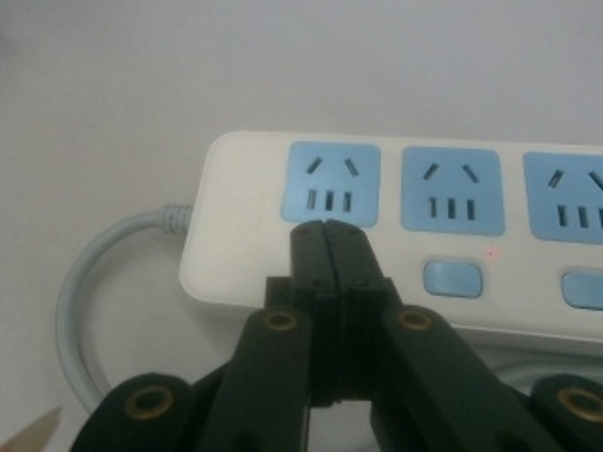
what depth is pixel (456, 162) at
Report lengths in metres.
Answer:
around 0.149 m
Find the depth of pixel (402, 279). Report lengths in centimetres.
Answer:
around 13.3 cm
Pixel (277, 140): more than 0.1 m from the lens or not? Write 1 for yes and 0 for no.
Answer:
1
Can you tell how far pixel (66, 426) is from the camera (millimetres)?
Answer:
around 149 mm
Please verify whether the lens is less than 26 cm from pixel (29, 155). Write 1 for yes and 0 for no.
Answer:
1
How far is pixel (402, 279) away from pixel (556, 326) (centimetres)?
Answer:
around 4.7 cm
